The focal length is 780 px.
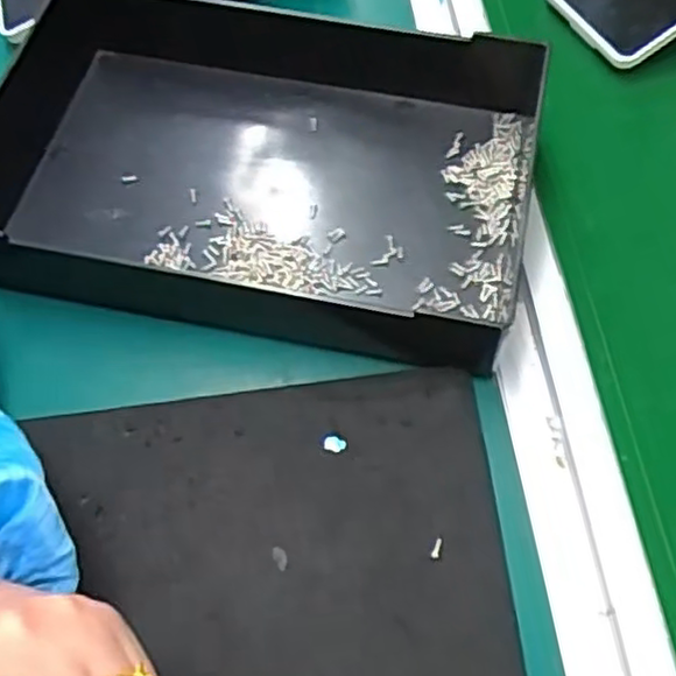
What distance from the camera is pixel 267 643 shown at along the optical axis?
30.6 cm

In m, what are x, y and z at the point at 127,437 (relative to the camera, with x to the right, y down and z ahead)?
(-0.090, 0.042, 0.344)

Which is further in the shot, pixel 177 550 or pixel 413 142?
pixel 413 142

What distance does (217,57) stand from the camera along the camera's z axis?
17.01 inches

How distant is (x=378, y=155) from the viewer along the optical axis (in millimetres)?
408

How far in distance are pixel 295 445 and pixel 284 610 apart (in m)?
0.065

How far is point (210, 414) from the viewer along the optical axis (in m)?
0.346

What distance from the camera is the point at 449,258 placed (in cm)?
37.7

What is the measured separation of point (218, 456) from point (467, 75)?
230 millimetres

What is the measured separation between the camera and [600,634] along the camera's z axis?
0.322 meters

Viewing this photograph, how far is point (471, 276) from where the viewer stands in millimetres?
370

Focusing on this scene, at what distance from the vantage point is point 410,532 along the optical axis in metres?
0.320

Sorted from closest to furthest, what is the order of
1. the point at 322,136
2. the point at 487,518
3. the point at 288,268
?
the point at 487,518 → the point at 288,268 → the point at 322,136

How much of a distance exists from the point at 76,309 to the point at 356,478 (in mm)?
163

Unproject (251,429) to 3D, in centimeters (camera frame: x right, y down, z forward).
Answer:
(-3.7, 3.9, 34.2)

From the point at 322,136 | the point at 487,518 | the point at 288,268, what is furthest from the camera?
the point at 322,136

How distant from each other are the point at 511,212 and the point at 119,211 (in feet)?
0.644

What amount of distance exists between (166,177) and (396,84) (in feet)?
0.437

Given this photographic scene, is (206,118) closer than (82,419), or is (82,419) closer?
(82,419)

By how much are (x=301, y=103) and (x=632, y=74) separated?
0.203 metres

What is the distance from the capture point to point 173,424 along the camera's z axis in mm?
344

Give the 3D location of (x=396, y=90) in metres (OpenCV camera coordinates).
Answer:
(0.032, -0.136, 0.420)
